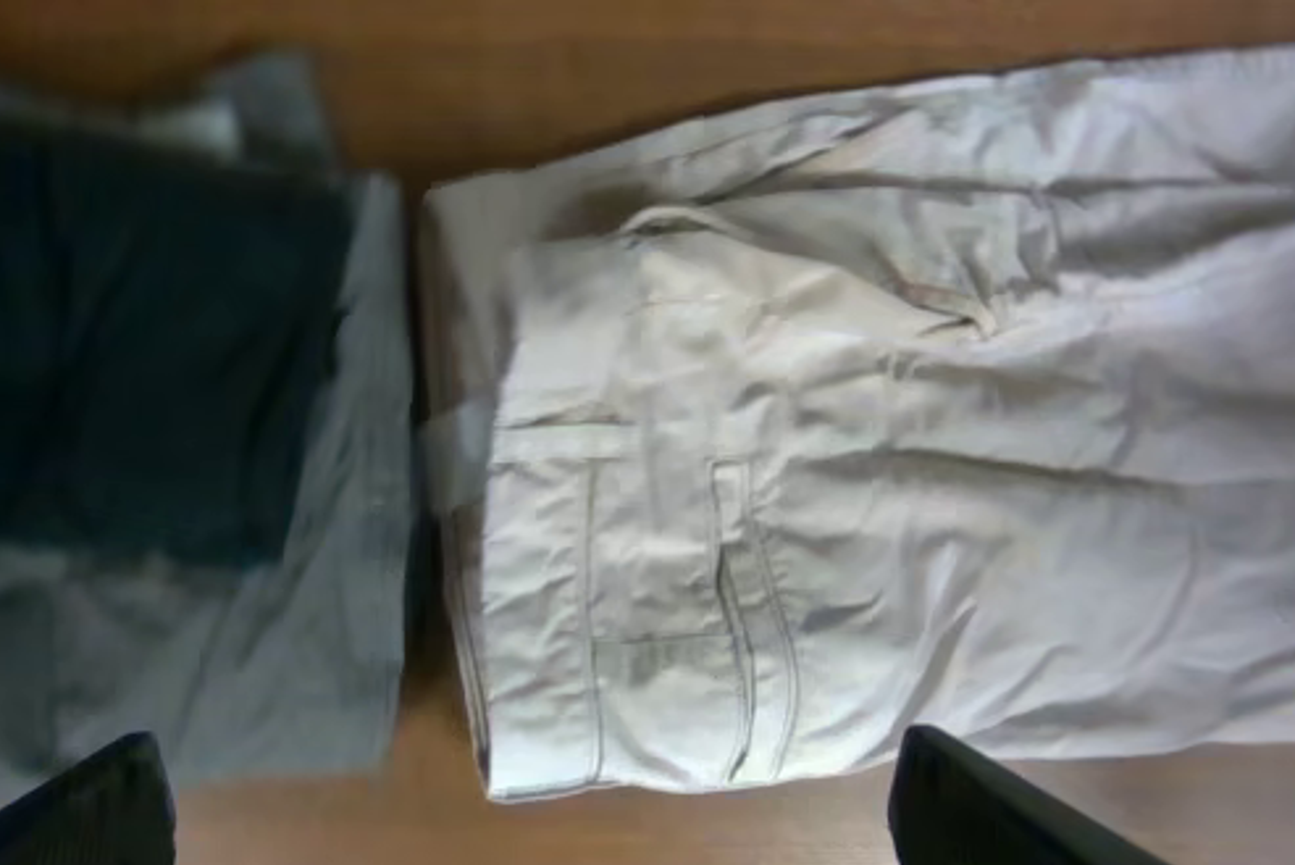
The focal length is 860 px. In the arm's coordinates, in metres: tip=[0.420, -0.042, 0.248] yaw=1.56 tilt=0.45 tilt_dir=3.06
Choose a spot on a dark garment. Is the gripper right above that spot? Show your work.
Dark garment: at (30, 303)
Going straight down, the gripper lands at: (514, 566)
Error right in the picture ≈ -0.151 m
Error up in the picture ≈ 0.083 m
Picture right, in the arm's axes = (cos(yaw), sin(yaw)) = (cos(1.56), sin(1.56)) = (0.011, 1.000)
Picture up, in the arm's axes = (-sin(yaw), cos(yaw)) = (-1.000, 0.011)
Move = error right × picture right + error up × picture up = -0.151 × (0.011, 1.000) + 0.083 × (-1.000, 0.011) = (-0.085, -0.150) m
New position = tip + move = (0.420, -0.042) + (-0.085, -0.150) = (0.335, -0.192) m
Distance to move = √((-0.085)² + (-0.150)²) = 0.172 m
Lined up (within 0.02 m)? 0.172 ≥ 0.02, so no
